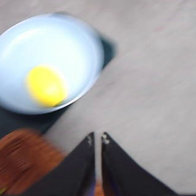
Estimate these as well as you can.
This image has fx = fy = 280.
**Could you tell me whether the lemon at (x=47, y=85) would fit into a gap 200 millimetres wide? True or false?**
true

